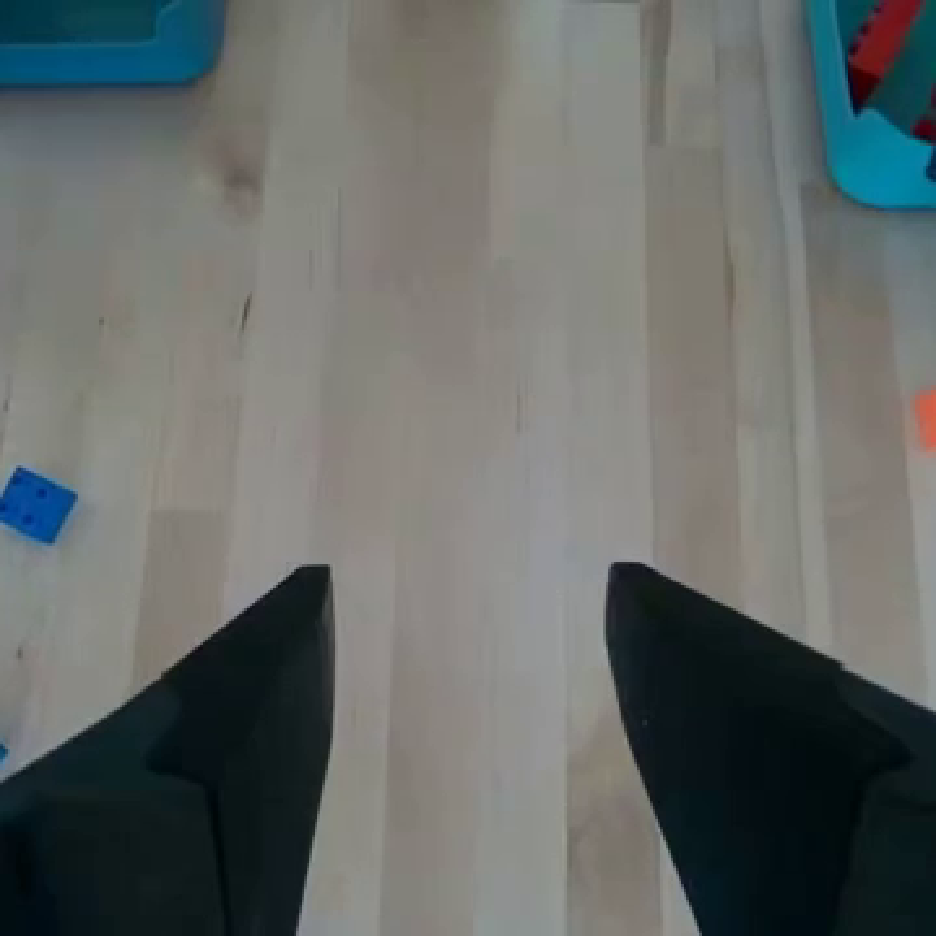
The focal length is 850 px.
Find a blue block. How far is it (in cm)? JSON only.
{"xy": [35, 505], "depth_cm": 47.7}
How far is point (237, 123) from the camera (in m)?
0.551
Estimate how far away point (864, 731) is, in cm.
6.5
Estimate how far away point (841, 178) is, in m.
0.505
